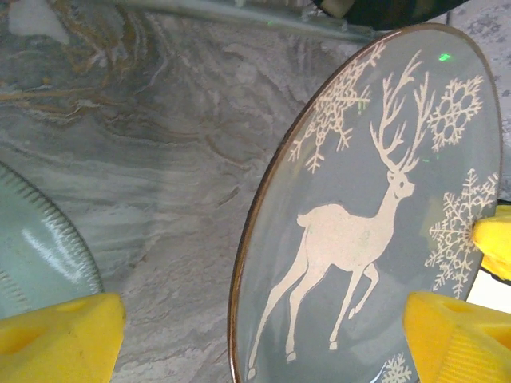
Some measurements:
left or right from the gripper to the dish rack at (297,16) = right
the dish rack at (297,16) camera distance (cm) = 27.3
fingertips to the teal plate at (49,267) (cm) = 9.9
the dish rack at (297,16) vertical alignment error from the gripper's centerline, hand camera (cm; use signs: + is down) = -9.3
